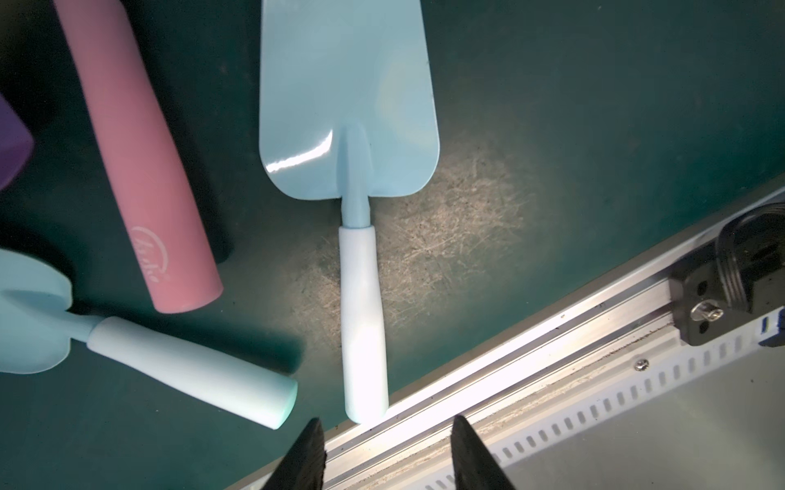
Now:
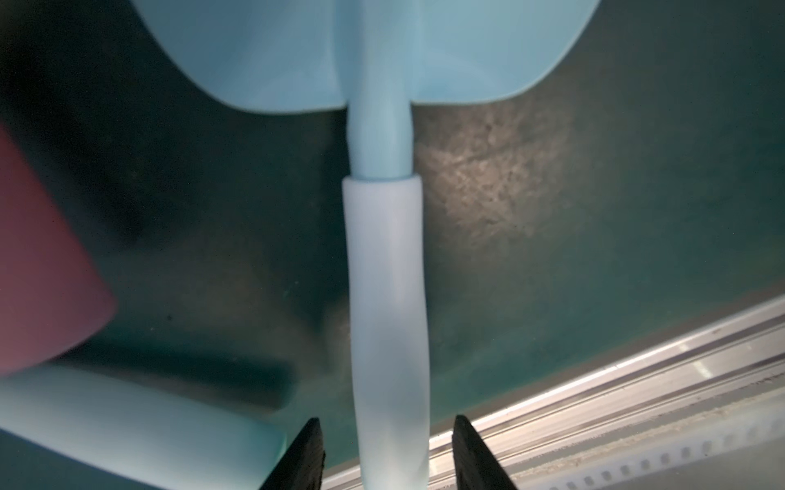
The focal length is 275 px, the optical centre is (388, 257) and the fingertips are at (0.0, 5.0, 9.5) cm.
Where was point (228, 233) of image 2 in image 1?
[276, 254]
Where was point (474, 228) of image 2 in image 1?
[406, 252]
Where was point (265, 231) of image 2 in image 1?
[296, 254]
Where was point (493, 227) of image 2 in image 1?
[416, 251]
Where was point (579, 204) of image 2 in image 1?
[458, 239]
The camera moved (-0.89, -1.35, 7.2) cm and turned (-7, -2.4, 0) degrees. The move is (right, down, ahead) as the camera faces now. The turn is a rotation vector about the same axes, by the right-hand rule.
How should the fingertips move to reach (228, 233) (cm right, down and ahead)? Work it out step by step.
In image 1: (276, 254)
Lens distortion: small
Without the rotation = (276, 254) rotated by (7, 2.4, 0) degrees = (288, 221)
Disparity in x = 288 - 228 = 60 px
Pixels from centre = 288 - 388 = -100 px
Depth = (focal length * move right - pixels from centre * move ahead) / disparity = (275 * (-0.89) - (-100) * 7.2) / 60 = (-244.75 - (-720)) / 60 = 475.25 / 60 = 7.9 cm
Right of the camera = (x - centre x) * depth / focal length = (228 - 388) * 7.9 / 275 = -4.6 cm
Down from the camera = (y - centre y) * depth / focal length = (233 - 257) * 7.9 / 275 = -0.7 cm
Offset = (right, down, depth) - fingertips = (-4.6, -0.7, 7.9) - (0.0, 5.0, 9.5) = (-4.6, -5.7, -1.6) cm
Would the fingertips close on that exact spot? no
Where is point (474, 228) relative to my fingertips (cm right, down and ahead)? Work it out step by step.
In image 1: (406, 252)
Lens distortion: small
Without the rotation = (406, 252) rotated by (7, 2.4, 0) degrees = (418, 218)
Disparity in x = 418 - 474 = -56 px
Pixels from centre = 418 - 388 = 30 px
Depth = (focal length * move right - pixels from centre * move ahead) / disparity = (275 * (-0.89) - 30 * 7.2) / (-56) = (-244.75 - 216) / (-56) = -460.75 / (-56) = 8.2 cm
Right of the camera = (x - centre x) * depth / focal length = (474 - 388) * 8.2 / 275 = 2.6 cm
Down from the camera = (y - centre y) * depth / focal length = (228 - 257) * 8.2 / 275 = -0.9 cm
Offset = (right, down, depth) - fingertips = (2.6, -0.9, 8.2) - (0.0, 5.0, 9.5) = (2.6, -5.9, -1.3) cm
Would the fingertips close on that exact spot? no
